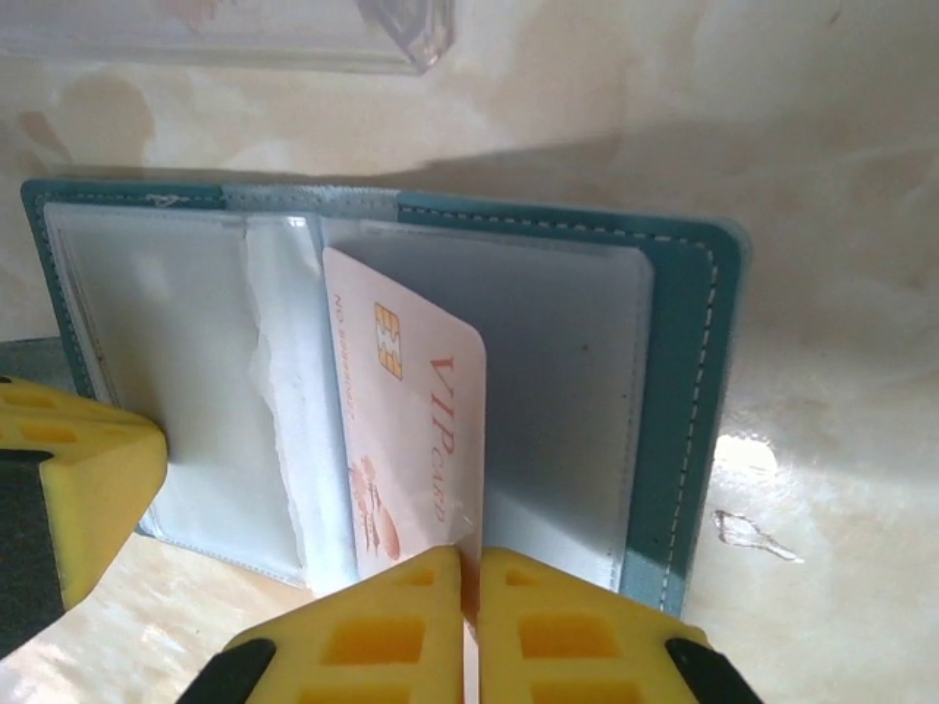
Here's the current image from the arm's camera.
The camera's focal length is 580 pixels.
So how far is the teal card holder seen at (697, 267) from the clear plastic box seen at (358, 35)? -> ~69 mm.
